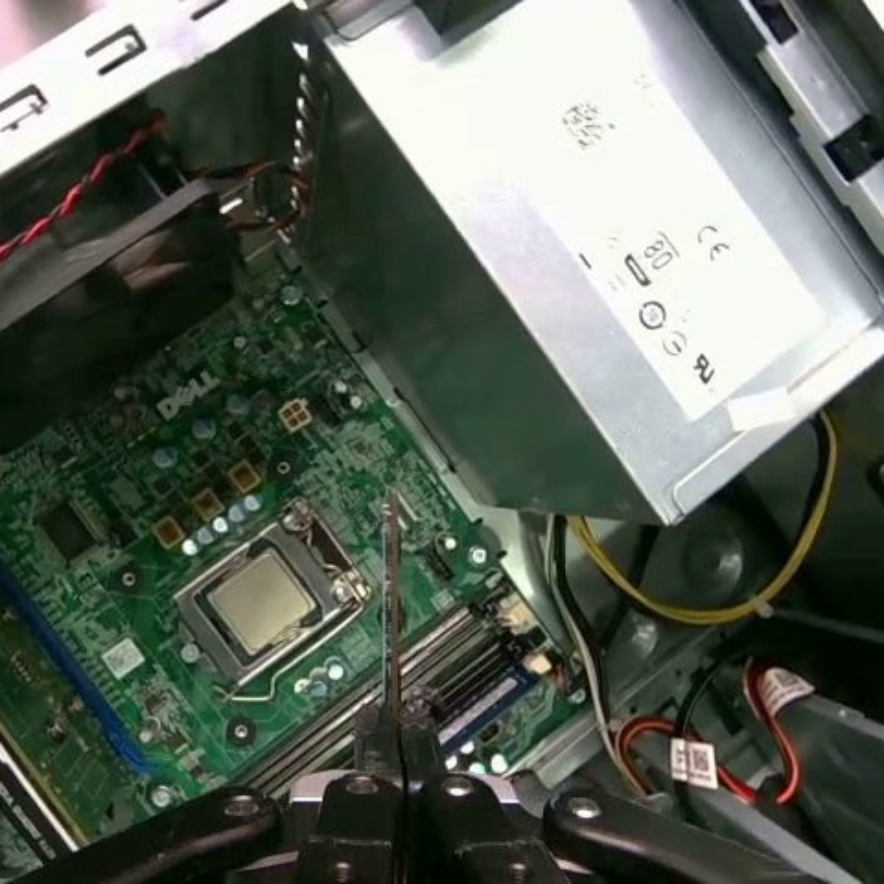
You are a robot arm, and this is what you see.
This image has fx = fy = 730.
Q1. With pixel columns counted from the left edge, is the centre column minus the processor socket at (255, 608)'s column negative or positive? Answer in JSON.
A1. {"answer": "positive"}

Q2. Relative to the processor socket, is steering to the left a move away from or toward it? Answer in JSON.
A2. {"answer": "toward"}

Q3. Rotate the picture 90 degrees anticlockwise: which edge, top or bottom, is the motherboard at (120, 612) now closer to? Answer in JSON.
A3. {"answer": "bottom"}

